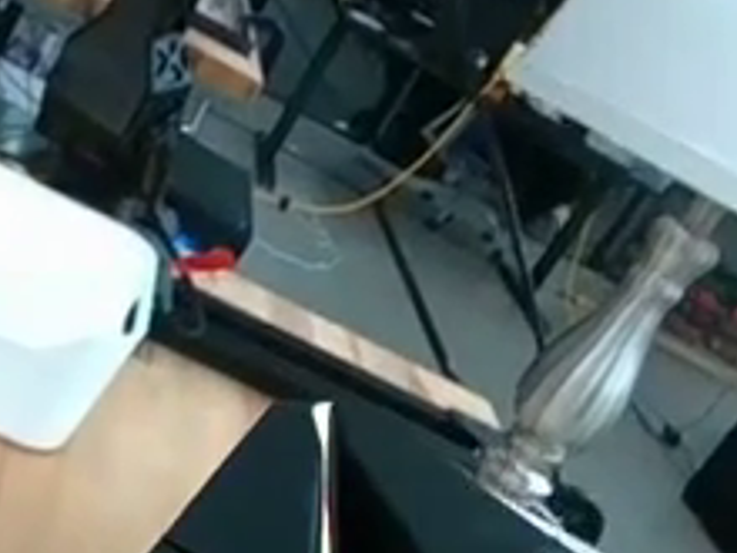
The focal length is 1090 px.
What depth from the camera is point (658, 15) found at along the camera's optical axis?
536mm

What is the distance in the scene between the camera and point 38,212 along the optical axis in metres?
0.59

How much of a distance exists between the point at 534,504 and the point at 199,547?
0.59m

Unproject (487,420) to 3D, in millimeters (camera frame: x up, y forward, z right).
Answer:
(-112, 866, 89)

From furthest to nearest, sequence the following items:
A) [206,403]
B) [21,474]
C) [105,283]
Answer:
[206,403]
[105,283]
[21,474]

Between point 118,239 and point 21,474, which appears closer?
point 21,474

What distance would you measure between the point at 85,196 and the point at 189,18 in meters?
0.13

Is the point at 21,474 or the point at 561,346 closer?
the point at 21,474

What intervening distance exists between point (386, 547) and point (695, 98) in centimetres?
46.3

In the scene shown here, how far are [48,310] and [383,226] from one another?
12.251ft

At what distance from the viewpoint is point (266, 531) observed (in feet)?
0.25

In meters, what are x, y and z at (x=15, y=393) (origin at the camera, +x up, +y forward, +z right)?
(-0.056, 0.505, -0.169)

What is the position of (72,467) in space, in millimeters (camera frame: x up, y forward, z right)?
(-95, 531, -148)

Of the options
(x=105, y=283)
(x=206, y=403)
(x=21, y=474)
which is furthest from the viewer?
(x=206, y=403)

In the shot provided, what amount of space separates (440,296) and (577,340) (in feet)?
10.88

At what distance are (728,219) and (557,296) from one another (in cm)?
376.3

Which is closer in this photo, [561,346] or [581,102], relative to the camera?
[581,102]

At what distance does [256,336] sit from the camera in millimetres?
759

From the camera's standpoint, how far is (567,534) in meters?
0.71

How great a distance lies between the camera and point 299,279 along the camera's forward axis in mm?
3290

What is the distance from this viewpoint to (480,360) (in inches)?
139.49

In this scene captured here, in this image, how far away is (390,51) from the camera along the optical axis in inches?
161.16

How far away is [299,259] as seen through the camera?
11.294 ft
